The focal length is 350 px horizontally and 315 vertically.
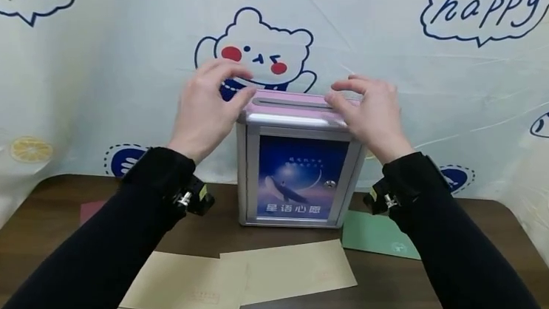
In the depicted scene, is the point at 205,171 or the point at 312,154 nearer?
the point at 312,154

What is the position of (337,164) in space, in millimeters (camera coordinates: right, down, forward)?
(101, 16, 551)

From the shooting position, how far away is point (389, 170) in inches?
14.93

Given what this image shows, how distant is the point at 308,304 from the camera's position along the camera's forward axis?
54.1 cm

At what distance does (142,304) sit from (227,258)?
0.478ft

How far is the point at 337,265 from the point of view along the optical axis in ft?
1.95

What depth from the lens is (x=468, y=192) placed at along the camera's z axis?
2.485 ft

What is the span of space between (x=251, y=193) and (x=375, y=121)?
27.6cm

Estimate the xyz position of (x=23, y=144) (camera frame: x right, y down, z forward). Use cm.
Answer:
(-42.0, -1.6, 65.1)

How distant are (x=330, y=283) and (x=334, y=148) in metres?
0.26

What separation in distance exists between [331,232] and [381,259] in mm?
112

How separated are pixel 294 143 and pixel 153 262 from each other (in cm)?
32.2

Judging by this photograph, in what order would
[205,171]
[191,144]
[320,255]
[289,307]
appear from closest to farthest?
[191,144] < [289,307] < [320,255] < [205,171]

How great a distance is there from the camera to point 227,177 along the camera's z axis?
77.2cm

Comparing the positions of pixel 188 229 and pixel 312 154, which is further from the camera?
pixel 188 229

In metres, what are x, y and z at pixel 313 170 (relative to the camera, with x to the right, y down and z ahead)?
(0.064, 0.029, 0.561)

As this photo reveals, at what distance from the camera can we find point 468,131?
2.071 feet

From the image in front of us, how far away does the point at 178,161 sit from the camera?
0.38m

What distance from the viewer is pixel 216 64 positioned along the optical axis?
0.44 m

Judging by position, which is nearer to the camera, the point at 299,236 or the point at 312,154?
the point at 312,154

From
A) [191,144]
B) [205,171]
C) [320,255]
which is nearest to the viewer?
[191,144]

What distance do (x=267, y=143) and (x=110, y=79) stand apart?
284 mm

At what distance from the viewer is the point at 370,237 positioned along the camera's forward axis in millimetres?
653
